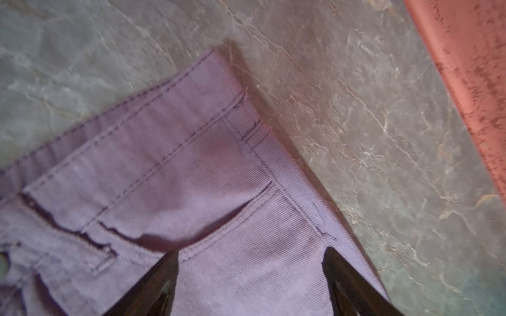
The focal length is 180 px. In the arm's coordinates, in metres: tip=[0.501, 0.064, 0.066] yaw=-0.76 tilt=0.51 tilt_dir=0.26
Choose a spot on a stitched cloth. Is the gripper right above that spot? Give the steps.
Stitched cloth: pixel (174, 172)
Going straight down, the gripper lands at: (234, 221)
Gap right in the image ~ -0.043 m
Gap up in the image ~ 0.038 m
Image right, in the arm's axes = (cos(yaw), sin(yaw)) = (cos(-0.76), sin(-0.76)) = (0.725, -0.689)
Image up, in the arm's axes = (-sin(yaw), cos(yaw)) = (0.689, 0.725)
Move = gap right * image right + gap up * image up = -0.043 * (0.725, -0.689) + 0.038 * (0.689, 0.725) = (-0.005, 0.057) m
New position = tip + move = (0.501, 0.064) + (-0.005, 0.057) = (0.496, 0.121) m
Distance to move = sqrt((-0.005)**2 + 0.057**2) = 0.057 m
Lined up (within 0.02 m)? 0.057 >= 0.02, so no
